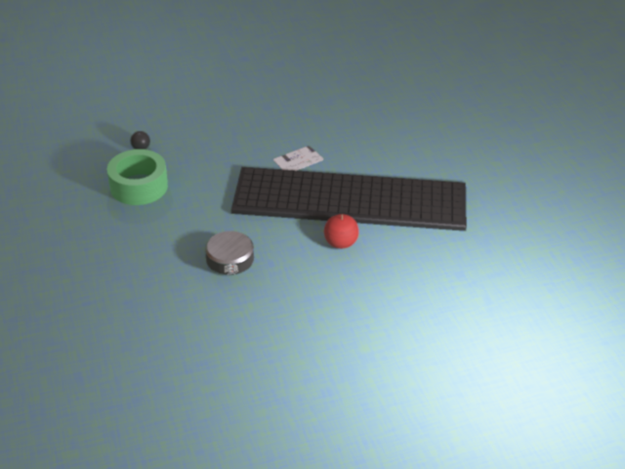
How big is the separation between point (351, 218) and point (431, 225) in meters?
0.16

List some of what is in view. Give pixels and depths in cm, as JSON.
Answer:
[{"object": "can", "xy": [229, 253], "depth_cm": 181.2}]

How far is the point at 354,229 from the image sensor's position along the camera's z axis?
1.85 m

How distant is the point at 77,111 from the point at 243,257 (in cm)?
60.5

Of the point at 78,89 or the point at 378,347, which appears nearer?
the point at 378,347

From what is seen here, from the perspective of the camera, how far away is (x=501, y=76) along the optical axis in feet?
7.55

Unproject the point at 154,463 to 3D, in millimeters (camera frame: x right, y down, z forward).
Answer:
(-230, 334, 1525)

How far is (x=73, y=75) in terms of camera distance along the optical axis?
7.495 feet

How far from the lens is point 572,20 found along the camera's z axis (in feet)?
8.16

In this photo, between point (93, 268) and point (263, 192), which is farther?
point (263, 192)

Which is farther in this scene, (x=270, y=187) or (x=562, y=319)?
(x=270, y=187)

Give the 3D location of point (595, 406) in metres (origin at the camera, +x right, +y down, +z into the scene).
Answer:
(0.436, 0.266, 1.614)

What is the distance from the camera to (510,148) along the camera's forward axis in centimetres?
210.7

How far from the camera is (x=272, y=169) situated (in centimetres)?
202.3

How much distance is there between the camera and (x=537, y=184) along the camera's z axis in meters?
2.02

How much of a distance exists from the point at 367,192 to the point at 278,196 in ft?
0.55

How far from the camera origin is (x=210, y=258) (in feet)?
5.93

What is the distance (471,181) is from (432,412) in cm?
58.0
